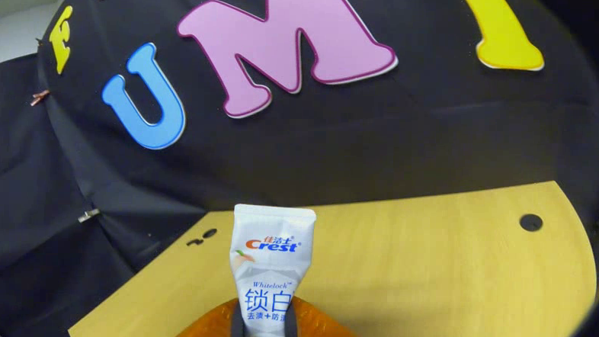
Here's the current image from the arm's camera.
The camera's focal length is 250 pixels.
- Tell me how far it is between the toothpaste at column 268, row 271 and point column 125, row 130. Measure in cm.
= 75.4
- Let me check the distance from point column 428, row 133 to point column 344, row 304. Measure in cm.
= 36.3
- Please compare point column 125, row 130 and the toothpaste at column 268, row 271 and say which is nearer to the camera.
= toothpaste at column 268, row 271
